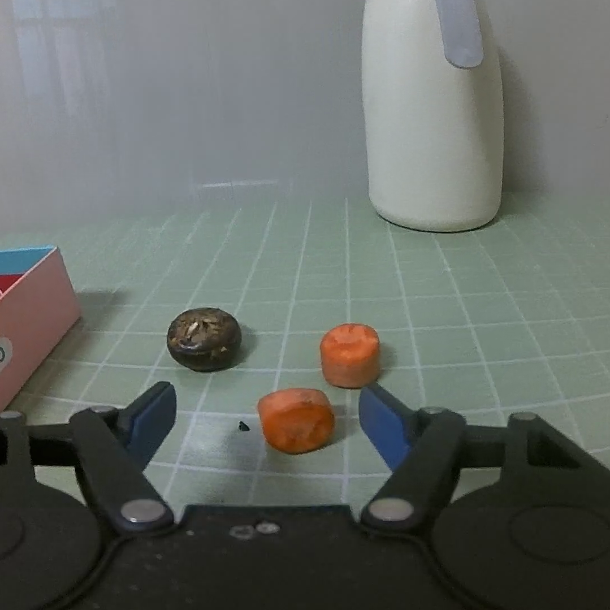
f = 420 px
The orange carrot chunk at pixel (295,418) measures 1 in across.
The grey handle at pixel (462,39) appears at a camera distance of 9 in.
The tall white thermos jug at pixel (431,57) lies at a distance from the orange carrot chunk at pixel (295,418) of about 11 in.
